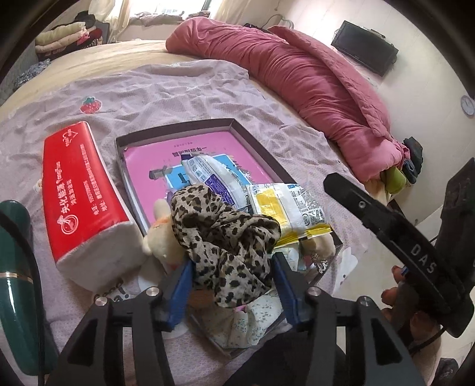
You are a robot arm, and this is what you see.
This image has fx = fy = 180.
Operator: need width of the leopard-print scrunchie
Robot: 2.8 inches
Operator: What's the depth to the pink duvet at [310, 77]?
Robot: 19.2 inches
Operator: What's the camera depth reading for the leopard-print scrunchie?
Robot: 4.7 inches
